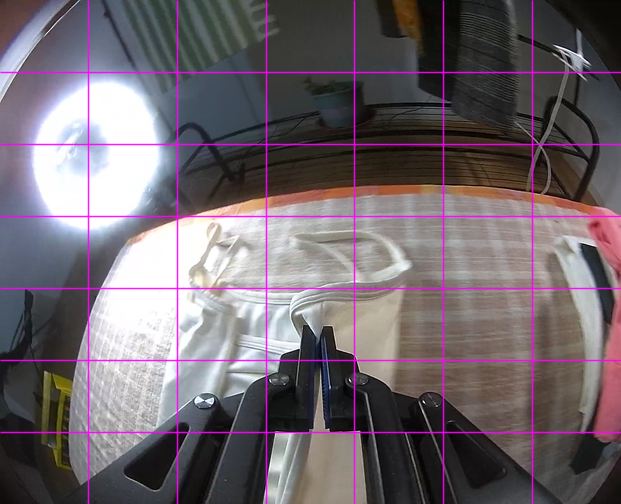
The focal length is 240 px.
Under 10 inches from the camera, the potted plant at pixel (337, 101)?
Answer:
No.
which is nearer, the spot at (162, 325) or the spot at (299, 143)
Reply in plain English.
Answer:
The spot at (162, 325) is closer.
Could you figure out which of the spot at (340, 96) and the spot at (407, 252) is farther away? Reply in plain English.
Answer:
The spot at (340, 96) is the farther one.
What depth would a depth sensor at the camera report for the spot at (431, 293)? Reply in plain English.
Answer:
That's 7.3 inches.
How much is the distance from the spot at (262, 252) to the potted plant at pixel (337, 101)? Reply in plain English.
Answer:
Just about 19.8 inches.
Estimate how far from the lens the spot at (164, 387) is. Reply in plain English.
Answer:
Its depth is about 7.5 inches.
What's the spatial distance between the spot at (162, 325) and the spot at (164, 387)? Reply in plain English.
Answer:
It comes to 3.6 inches.
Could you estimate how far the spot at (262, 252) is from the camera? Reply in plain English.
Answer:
Looks like 10.6 inches.
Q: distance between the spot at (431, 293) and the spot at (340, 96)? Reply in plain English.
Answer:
About 22.4 inches, straight-line.
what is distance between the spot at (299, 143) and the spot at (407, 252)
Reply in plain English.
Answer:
Looks like 22.0 inches.
